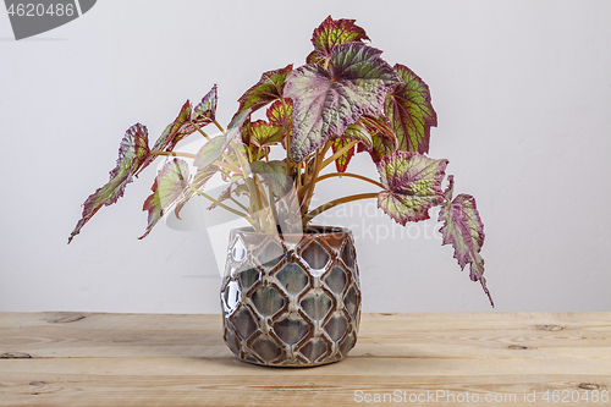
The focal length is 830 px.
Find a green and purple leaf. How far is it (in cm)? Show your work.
Location: (464, 232)
Endpoints: (447, 177), (493, 306)
Span in the image = √((493 − 447)² + (306 − 177)²) = 137 px
Actual span ≈ 13.1 cm
Distance from the camera = focal length × actual span / span in the image = 830 × 13.1 / 137 = 79.4 cm
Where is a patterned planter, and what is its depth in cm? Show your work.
Location: (291, 297)
Endpoints: (224, 328), (357, 267)
Span in the image = √((357 − 224)² + (328 − 267)²) = 146 px
Actual span ≈ 14.5 cm
Distance from the camera = focal length × actual span / span in the image = 830 × 14.5 / 146 = 82.4 cm
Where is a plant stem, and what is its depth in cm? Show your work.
Location: (193, 157)
Endpoints: (150, 152), (241, 171)
Span in the image = √((241 − 150)² + (171 − 152)²) = 93 px
Actual span ≈ 9.3 cm
Distance from the camera = focal length × actual span / span in the image = 830 × 9.3 / 93 = 83.0 cm
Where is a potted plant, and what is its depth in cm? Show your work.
Location: (281, 186)
Endpoints: (223, 307), (413, 72)
Span in the image = √((413 − 223)² + (307 − 72)²) = 302 px
Actual span ≈ 29.9 cm
Distance from the camera = focal length × actual span / span in the image = 830 × 29.9 / 302 = 82.2 cm
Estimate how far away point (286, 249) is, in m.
0.82
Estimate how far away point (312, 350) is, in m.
0.83
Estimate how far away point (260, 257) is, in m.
0.83
